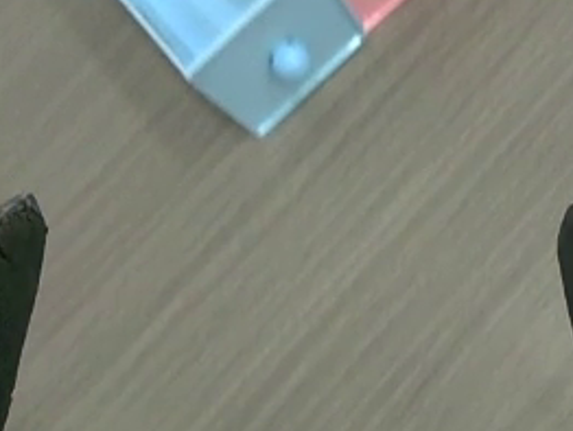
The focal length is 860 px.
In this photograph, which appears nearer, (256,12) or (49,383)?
(256,12)

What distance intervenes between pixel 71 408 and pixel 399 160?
0.188 metres

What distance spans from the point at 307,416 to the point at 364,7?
18.6 cm

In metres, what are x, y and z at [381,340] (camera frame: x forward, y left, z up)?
(0.371, -0.041, -0.052)

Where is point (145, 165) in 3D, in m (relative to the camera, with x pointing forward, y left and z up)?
(0.438, 0.071, 0.026)

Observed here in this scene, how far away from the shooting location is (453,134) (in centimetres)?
38.7

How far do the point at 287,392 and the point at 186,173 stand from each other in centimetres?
11.9

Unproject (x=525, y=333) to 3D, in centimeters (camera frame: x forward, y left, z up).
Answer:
(35.2, -9.7, -4.7)

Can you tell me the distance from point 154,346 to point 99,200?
0.083 meters

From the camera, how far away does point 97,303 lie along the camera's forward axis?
42.3cm

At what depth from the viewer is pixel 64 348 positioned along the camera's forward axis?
0.422 metres

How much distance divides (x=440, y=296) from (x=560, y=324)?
0.050m

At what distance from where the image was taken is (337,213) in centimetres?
39.5

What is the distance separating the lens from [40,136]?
46.5cm

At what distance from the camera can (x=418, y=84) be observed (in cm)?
40.0

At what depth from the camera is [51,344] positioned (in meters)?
0.424

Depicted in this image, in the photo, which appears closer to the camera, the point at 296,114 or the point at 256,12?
the point at 256,12

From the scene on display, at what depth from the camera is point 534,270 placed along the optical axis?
35.8 cm

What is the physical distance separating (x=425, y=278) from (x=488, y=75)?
0.099 meters

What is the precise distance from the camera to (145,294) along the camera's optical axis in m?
0.416
